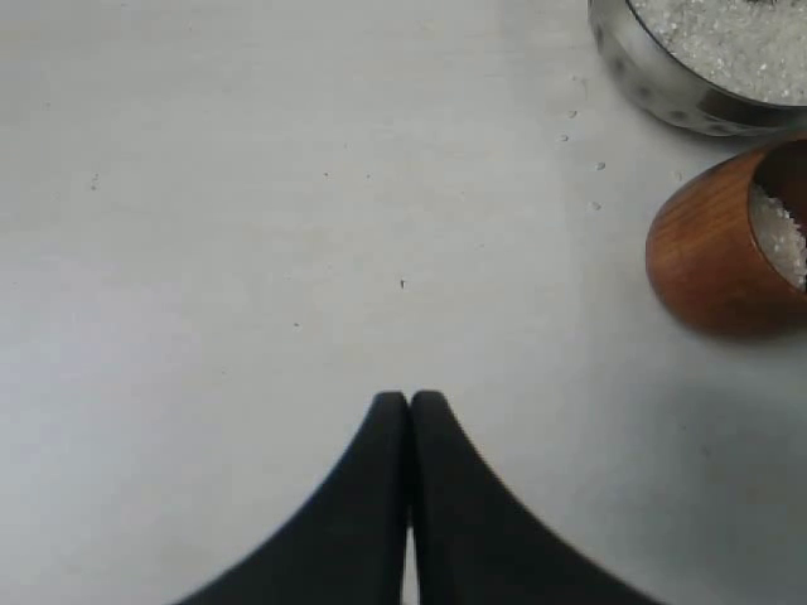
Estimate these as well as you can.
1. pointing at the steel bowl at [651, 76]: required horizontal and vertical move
10.2 cm to the right, 5.8 cm up
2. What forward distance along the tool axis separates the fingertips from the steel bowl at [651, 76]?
17.1 cm
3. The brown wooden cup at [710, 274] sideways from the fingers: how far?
11.4 cm to the right
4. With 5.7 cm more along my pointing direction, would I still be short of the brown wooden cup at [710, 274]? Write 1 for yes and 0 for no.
1
